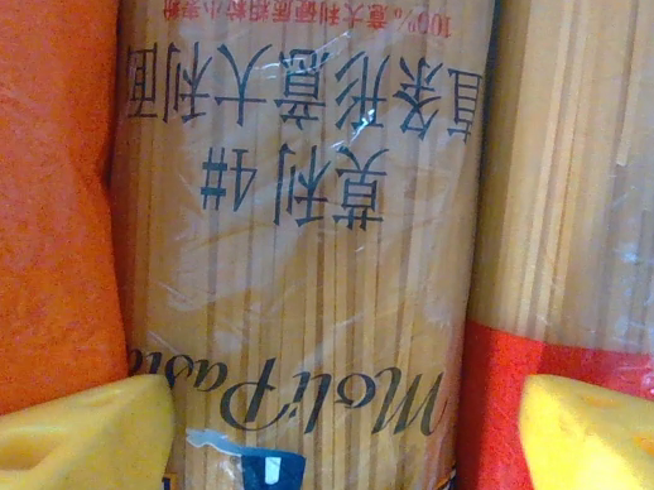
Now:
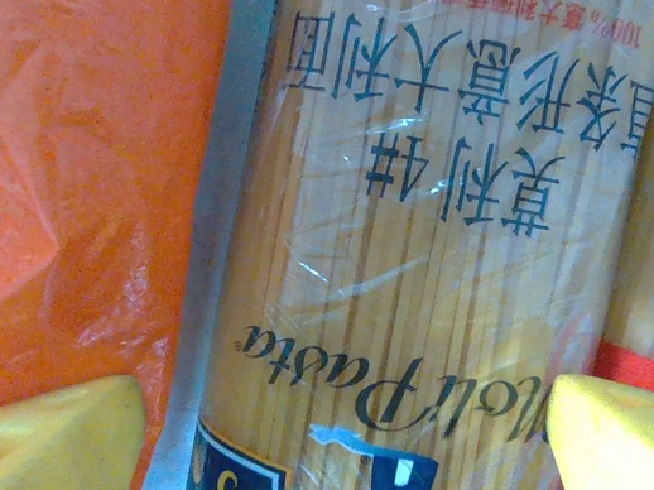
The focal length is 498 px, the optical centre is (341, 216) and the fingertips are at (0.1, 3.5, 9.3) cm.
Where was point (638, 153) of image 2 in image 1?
[472, 136]
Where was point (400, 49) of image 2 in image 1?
[217, 69]
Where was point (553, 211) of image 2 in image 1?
[385, 202]
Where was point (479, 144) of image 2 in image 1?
[301, 148]
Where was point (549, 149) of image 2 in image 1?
[371, 144]
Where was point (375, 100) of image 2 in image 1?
[200, 119]
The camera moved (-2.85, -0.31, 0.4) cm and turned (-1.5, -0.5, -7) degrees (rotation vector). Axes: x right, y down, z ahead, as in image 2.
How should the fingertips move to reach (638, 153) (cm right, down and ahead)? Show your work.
In image 1: (472, 136)
Lens distortion: small
Corrected for the turn = (472, 136) rotated by (1.5, 0.5, 7) degrees = (487, 139)
Shift in x = 487 - 638 = -151 px
Pixels from centre = 487 - 341 = 146 px
Depth = (focal length * move right - pixels from centre * move ahead) / shift = (498 * (-2.85) - 146 * 0.4) / (-151) = (-1419.3 - 58.4) / (-151) = -1477.7 / (-151) = 9.8 cm
Right of the camera = (x - centre x) * depth / focal length = (638 - 341) * 9.8 / 498 = 5.8 cm
Down from the camera = (y - centre y) * depth / focal length = (153 - 216) * 9.8 / 498 = -1.2 cm
Offset = (right, down, depth) - fingertips = (5.8, -1.2, 9.8) - (0.1, 3.5, 9.3) = (5.7, -4.7, 0.5) cm
Between the fingers? no
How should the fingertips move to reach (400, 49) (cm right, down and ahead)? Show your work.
In image 1: (217, 69)
Lens distortion: small
Corrected for the turn = (217, 69) rotated by (1.5, 0.5, 7) degrees = (240, 41)
Shift in x = 240 - 400 = -160 px
Pixels from centre = 240 - 341 = -101 px
Depth = (focal length * move right - pixels from centre * move ahead) / shift = (498 * (-2.85) - (-101) * 0.4) / (-160) = (-1419.3 - (-40.4)) / (-160) = -1378.9 / (-160) = 8.6 cm
Right of the camera = (x - centre x) * depth / focal length = (400 - 341) * 8.6 / 498 = 1.0 cm
Down from the camera = (y - centre y) * depth / focal length = (49 - 216) * 8.6 / 498 = -2.9 cm
Offset = (right, down, depth) - fingertips = (1.0, -2.9, 8.6) - (0.1, 3.5, 9.3) = (0.9, -6.4, -0.7) cm
Between the fingers? no
